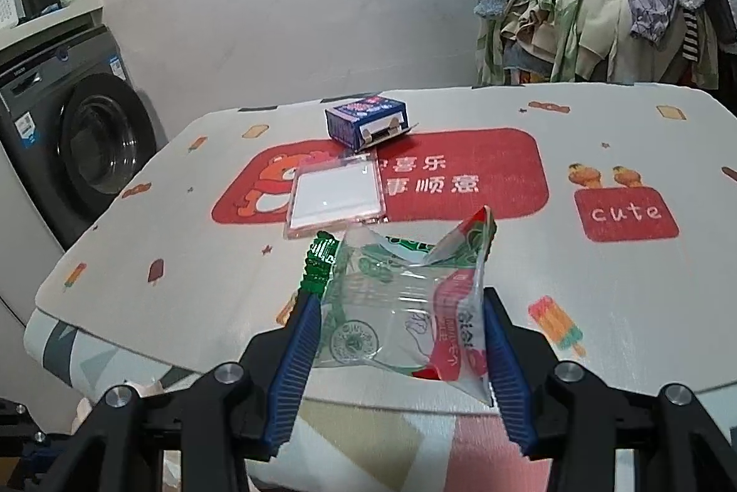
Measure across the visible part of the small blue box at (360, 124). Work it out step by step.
Actual span ≈ 10.6 cm
Edge pixels: (329, 133), (406, 111)
Span in pixels = √((406 − 329)² + (133 − 111)²) = 80 px
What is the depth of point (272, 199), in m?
0.429
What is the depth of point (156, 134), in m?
1.282
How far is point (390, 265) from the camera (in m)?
0.119
